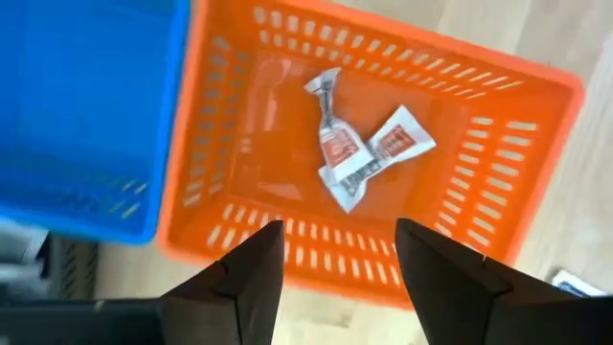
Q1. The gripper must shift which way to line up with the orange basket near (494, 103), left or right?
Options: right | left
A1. right

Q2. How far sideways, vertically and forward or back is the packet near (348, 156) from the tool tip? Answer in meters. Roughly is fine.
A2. Right 0.01 m, up 0.01 m, forward 0.06 m

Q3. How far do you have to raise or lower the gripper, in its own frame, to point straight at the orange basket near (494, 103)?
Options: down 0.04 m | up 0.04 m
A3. up 0.04 m

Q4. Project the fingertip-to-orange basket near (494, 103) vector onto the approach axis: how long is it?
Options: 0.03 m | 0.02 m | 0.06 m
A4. 0.06 m

